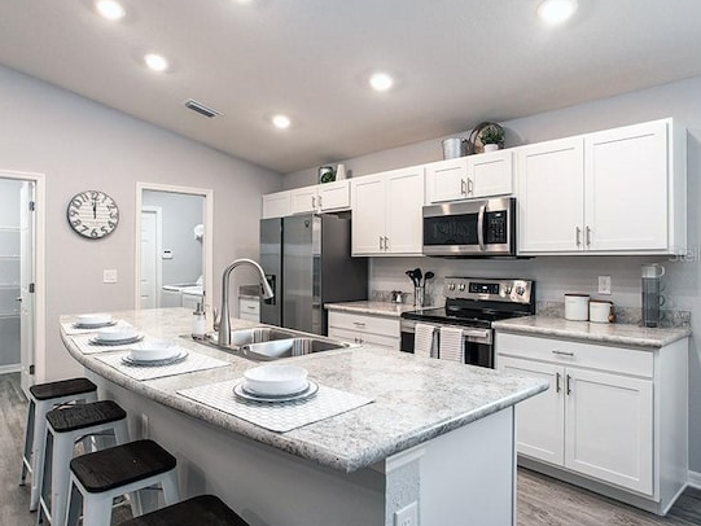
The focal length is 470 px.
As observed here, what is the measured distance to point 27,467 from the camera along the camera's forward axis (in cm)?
261

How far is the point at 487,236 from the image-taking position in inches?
127

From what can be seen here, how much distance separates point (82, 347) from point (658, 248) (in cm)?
287

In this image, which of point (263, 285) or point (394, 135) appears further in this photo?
point (394, 135)

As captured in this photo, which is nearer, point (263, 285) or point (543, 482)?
point (263, 285)

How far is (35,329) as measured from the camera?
410 centimetres

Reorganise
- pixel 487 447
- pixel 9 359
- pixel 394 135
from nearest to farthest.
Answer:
pixel 487 447 → pixel 394 135 → pixel 9 359

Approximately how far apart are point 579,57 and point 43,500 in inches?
140

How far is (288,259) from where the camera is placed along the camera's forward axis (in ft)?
14.8

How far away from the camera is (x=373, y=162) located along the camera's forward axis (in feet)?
14.9

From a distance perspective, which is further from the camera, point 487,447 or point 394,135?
point 394,135

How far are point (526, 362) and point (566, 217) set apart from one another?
35.7 inches

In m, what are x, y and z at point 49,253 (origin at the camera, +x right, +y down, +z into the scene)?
(-2.65, -0.09, 4.11)

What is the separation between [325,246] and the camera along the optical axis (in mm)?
4182

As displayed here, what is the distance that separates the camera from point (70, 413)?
2.02 metres

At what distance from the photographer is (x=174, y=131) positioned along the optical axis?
475 centimetres

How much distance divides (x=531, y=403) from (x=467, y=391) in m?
1.67

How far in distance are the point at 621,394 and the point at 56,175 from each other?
4.57 meters

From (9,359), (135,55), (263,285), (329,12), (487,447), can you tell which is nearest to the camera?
(487,447)

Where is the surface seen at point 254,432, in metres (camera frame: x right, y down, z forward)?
(-0.22, 0.39, 1.08)

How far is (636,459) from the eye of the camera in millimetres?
2423

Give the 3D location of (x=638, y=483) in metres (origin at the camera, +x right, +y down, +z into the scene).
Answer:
(1.44, 1.10, 2.42)

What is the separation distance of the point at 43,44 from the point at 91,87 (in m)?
0.61
